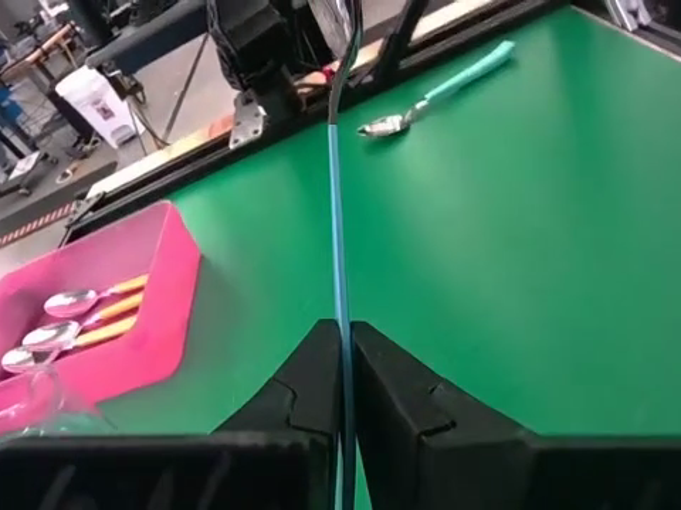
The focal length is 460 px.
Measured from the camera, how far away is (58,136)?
166.34 inches

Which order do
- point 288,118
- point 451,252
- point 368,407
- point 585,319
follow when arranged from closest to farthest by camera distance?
point 368,407 < point 585,319 < point 451,252 < point 288,118

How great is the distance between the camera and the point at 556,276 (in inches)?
12.09

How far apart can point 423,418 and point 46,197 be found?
422.7 centimetres

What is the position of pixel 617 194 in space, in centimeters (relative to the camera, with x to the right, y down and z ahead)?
(19.2, -4.2, 33.4)

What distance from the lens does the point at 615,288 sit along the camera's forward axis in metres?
0.286

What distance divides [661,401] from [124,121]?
12.798ft

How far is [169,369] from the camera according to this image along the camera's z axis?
1.246ft

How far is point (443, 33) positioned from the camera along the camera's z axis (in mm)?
599

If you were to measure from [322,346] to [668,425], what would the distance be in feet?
0.717

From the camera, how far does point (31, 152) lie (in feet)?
13.610

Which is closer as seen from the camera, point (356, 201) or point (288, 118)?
point (356, 201)

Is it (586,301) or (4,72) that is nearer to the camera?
(586,301)

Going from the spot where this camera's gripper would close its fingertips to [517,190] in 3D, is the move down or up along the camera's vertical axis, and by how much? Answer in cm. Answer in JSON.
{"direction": "up", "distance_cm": 7.1}

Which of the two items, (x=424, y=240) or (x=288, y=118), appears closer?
(x=424, y=240)

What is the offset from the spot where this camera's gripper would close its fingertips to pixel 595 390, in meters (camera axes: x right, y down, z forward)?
(0.132, 0.051, 0.140)

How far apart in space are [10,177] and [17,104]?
2.495 feet

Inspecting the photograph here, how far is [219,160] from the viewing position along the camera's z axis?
0.622 metres

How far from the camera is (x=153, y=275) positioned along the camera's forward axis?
15.26 inches

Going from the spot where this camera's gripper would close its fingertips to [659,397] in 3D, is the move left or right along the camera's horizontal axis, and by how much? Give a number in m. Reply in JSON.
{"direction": "right", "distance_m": 0.155}

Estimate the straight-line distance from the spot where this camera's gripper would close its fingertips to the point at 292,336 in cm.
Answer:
25.7

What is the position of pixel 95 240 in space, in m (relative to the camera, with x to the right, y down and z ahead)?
(-0.271, -0.016, 0.485)

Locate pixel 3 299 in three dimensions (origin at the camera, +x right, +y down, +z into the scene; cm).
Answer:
(-39.5, 5.2, 50.3)

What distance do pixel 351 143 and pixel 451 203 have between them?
0.587 feet

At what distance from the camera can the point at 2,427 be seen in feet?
1.328

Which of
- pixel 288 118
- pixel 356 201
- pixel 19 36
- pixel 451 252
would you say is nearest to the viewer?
pixel 451 252
